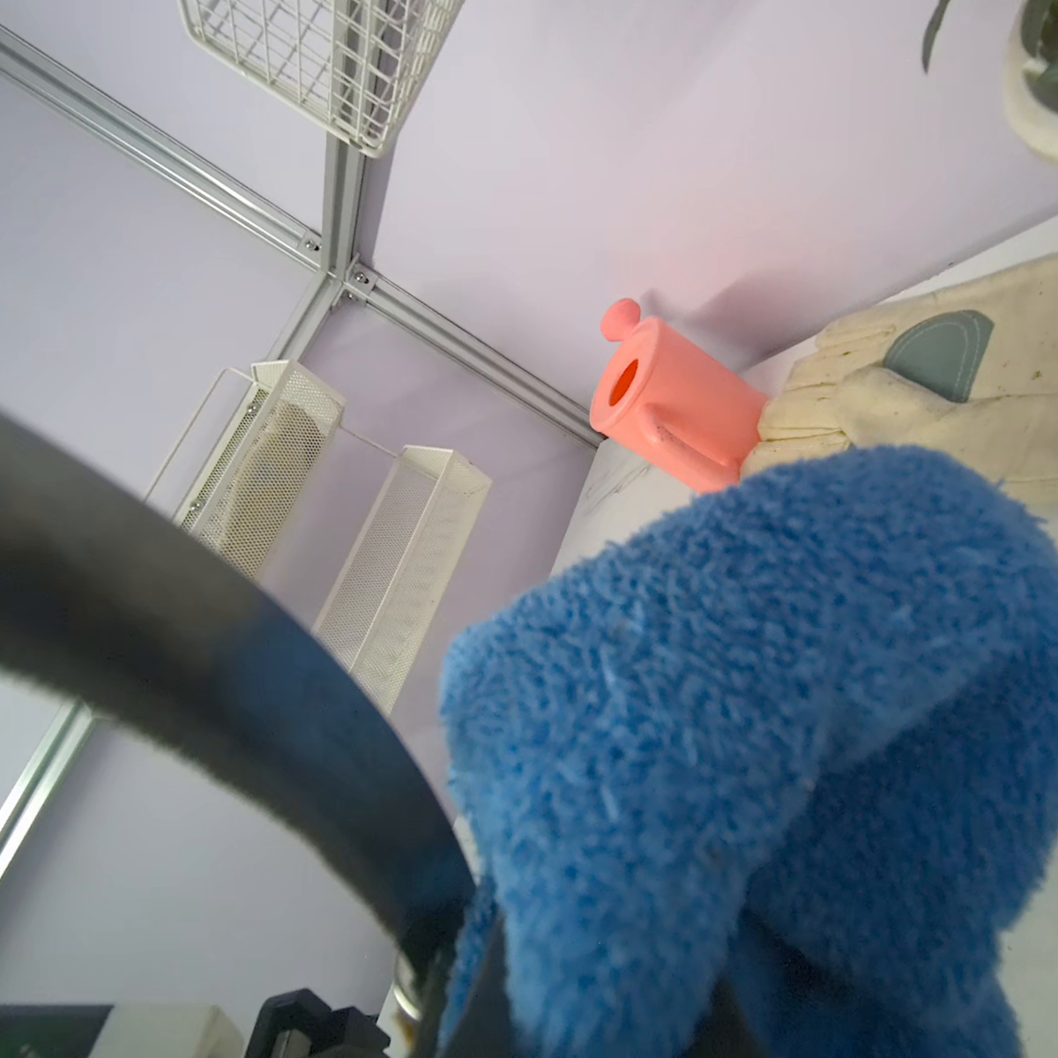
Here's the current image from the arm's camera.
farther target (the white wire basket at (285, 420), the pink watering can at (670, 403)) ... The white wire basket.
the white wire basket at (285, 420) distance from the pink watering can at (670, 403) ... 37.4 centimeters.
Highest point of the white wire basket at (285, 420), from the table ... 33.4 centimeters.
